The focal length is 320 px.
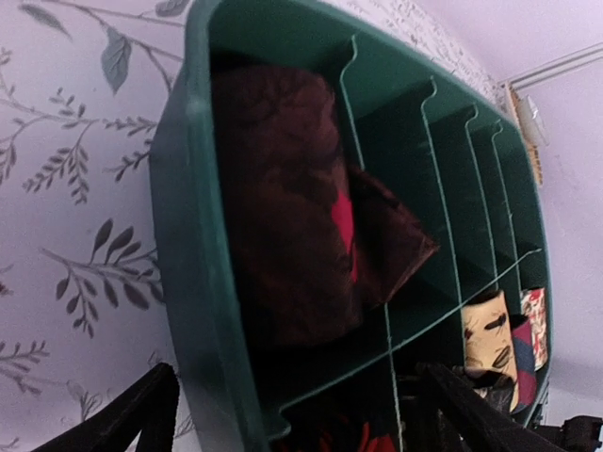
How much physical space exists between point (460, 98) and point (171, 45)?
0.528 ft

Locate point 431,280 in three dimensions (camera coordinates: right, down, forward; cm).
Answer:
(6.5, 2.9, 14.8)

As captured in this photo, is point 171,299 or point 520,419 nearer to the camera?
point 171,299

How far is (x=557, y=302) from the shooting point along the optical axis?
56.3 centimetres

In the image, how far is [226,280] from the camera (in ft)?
0.198

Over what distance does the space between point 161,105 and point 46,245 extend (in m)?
0.082

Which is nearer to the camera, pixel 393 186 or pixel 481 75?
pixel 393 186

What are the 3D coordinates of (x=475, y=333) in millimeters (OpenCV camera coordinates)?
(90, 57, 140)

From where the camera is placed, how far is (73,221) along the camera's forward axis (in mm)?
106

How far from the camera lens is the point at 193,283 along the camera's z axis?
8.2cm

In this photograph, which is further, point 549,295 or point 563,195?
point 563,195

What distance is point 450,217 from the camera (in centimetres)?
19.0

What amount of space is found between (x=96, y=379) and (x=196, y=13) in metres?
0.132

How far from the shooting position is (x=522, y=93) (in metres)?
0.635

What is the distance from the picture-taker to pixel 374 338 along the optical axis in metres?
0.104

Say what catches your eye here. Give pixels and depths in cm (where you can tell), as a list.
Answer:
- dark brown tie (283, 207)
- green tray (193, 282): 8.2 cm

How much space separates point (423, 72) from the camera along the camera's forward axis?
129 millimetres

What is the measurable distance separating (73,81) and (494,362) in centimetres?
24.7
